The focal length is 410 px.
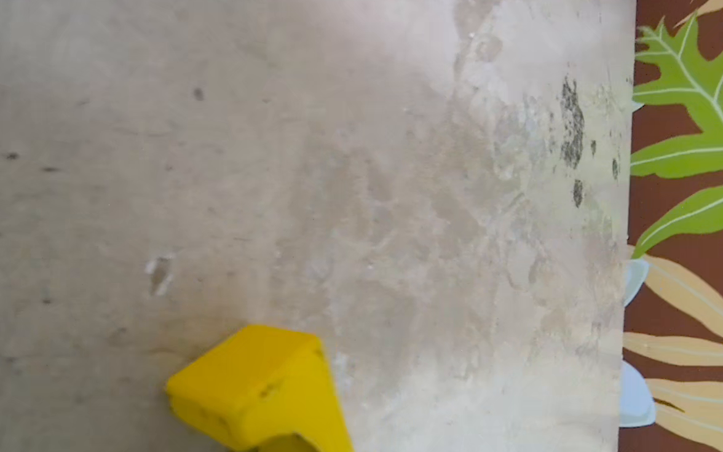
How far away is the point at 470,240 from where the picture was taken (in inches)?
8.11

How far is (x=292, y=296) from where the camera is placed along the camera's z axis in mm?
125

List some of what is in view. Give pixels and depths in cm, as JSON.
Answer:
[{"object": "yellow block", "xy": [252, 383], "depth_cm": 8.6}]

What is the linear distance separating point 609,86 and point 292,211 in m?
0.350

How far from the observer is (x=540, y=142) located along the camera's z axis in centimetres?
27.0

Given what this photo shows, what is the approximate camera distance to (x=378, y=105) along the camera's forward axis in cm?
15.8

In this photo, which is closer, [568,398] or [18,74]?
[18,74]

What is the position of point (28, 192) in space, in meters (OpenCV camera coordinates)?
(-0.067, -0.006, 0.075)

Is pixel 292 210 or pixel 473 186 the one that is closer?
pixel 292 210

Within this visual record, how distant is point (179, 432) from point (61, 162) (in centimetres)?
6.6

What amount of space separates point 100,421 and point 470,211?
170 millimetres

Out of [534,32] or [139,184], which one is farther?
[534,32]

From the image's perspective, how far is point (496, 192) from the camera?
0.227 metres

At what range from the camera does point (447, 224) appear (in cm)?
19.1

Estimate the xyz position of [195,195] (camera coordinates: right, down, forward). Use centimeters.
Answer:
(-4.3, -0.7, 10.3)

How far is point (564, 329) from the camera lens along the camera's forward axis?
29.7 centimetres

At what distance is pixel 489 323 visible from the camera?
219mm

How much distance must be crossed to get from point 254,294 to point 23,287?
55 mm
